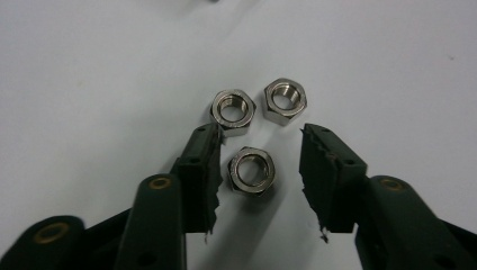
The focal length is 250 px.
What's the minimum gripper opening that fits around the shiny steel hex nut at pixel [251, 154], in cm? A rough figure will do. Reply in plain English. That'd be about 2 centimeters.
What depth does the camera see the shiny steel hex nut at pixel [251, 154] at, in cm? A rough figure will do. Reply in plain English. I'd estimate 12 centimeters.
